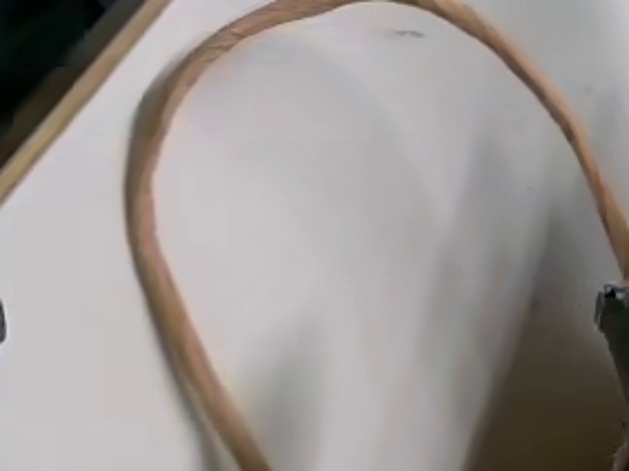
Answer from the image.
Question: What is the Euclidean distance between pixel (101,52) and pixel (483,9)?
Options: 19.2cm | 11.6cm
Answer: 11.6cm

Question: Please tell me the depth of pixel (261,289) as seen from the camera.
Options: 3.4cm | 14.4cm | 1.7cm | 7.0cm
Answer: 14.4cm

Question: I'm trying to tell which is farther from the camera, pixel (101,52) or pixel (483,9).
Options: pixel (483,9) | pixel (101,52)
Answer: pixel (483,9)

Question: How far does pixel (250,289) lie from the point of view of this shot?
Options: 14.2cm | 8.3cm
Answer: 14.2cm

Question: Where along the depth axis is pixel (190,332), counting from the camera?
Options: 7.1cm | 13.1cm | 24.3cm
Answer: 13.1cm

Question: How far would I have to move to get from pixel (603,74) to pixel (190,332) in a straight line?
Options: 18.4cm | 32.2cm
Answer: 18.4cm

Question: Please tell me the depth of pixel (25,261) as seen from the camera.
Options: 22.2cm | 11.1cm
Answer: 11.1cm

